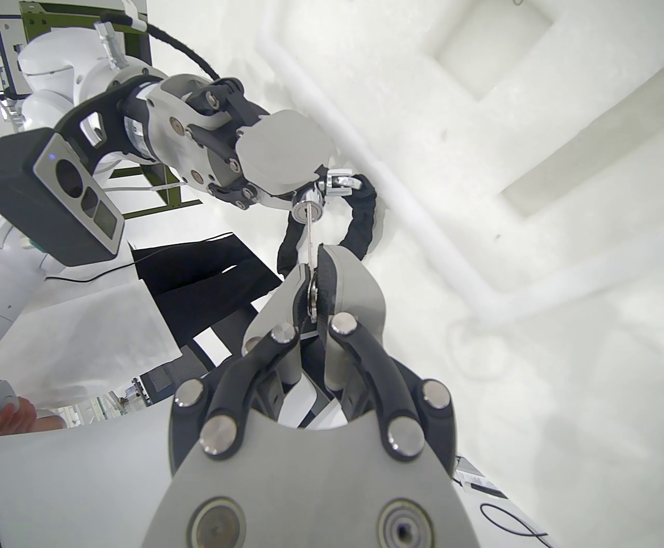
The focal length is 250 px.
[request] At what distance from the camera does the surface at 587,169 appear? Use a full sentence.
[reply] The surface at 587,169 lies at roughly 113 millimeters from the camera.
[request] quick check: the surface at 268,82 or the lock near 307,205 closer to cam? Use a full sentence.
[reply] Of the surface at 268,82 and the lock near 307,205, nearest the camera position is the lock near 307,205.
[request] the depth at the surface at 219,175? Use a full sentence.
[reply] The distance between the lens and the surface at 219,175 is 162 millimeters.
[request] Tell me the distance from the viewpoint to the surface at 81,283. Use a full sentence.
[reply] The picture puts the surface at 81,283 at a depth of 519 millimeters.
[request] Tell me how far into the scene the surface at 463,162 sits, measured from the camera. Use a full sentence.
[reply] In camera coordinates, the surface at 463,162 has a depth of 149 millimeters.
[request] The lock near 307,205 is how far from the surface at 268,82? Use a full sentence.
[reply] The distance from the surface at 268,82 to the lock near 307,205 is 205 millimeters.
